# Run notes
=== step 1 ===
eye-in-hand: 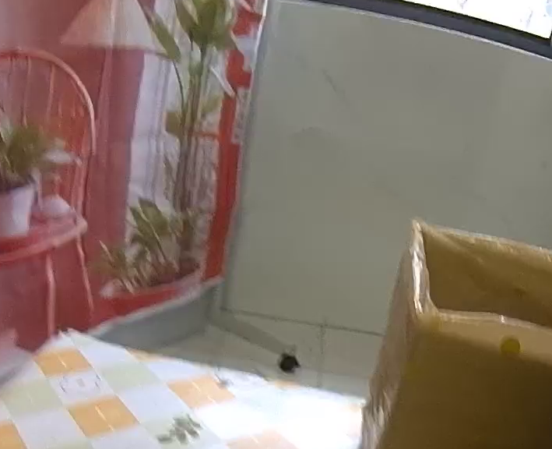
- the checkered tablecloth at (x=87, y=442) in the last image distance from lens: 0.39 m
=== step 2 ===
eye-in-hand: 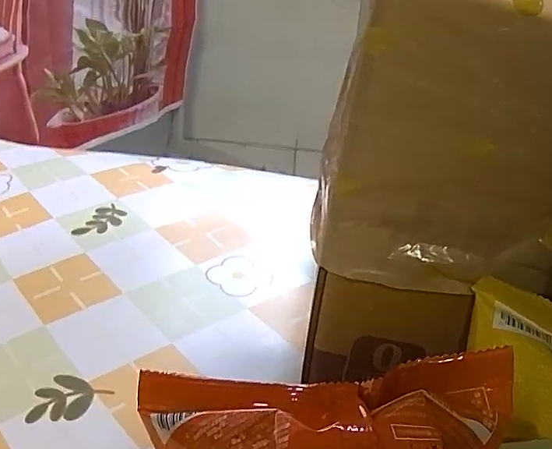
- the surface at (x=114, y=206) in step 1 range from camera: 1.26 m
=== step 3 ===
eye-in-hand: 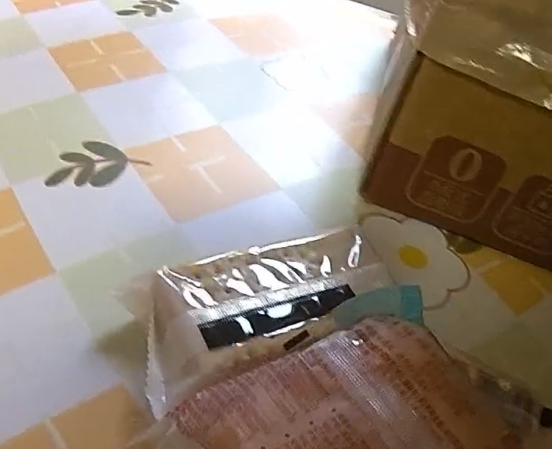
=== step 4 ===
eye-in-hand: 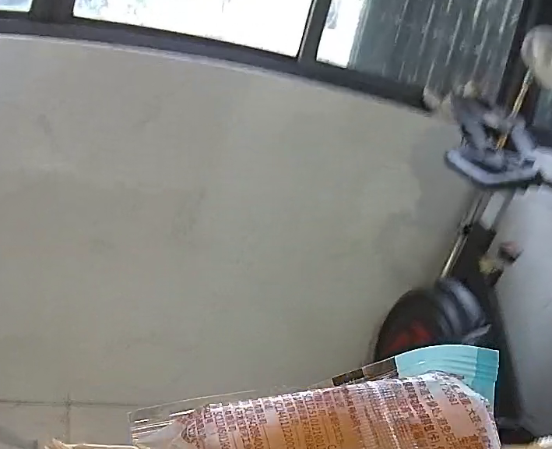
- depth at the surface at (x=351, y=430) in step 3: 0.14 m
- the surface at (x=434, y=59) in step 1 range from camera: 1.62 m
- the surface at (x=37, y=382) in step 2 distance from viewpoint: 0.28 m
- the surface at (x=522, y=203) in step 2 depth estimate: 0.22 m
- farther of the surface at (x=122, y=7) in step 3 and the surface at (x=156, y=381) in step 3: the surface at (x=122, y=7) in step 3
